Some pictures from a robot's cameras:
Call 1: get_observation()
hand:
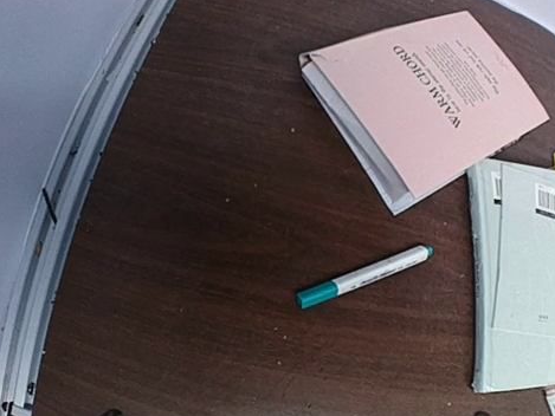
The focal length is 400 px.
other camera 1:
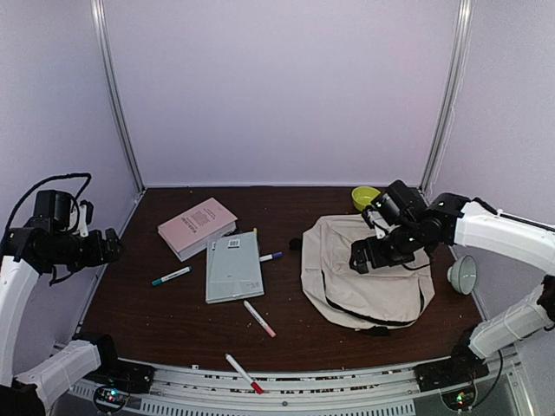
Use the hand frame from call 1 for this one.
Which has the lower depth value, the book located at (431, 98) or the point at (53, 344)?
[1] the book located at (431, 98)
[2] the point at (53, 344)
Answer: 2
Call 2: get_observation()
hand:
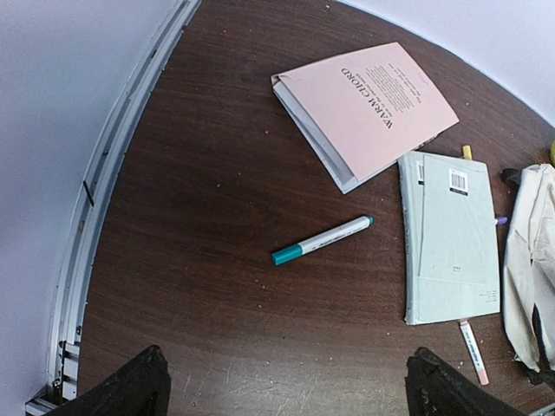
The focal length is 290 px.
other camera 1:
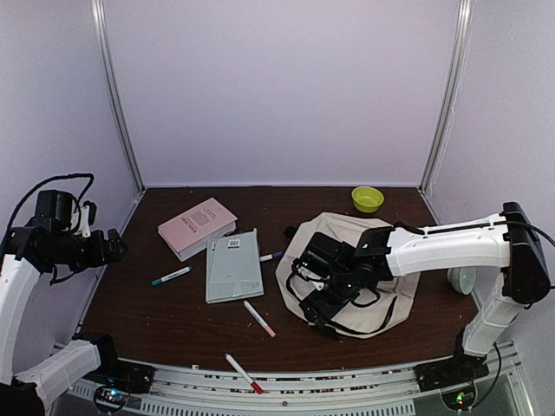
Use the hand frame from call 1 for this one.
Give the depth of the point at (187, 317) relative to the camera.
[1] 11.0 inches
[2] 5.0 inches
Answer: 1
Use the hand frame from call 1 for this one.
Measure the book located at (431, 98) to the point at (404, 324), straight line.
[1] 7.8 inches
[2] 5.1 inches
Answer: 1
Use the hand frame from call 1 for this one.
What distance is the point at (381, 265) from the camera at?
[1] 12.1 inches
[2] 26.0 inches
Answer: 1
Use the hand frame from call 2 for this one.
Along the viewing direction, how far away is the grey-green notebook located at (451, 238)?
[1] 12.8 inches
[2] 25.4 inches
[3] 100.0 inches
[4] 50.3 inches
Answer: 1
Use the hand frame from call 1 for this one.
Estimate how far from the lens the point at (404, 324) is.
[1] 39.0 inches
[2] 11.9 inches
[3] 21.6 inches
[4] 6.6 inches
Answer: 2
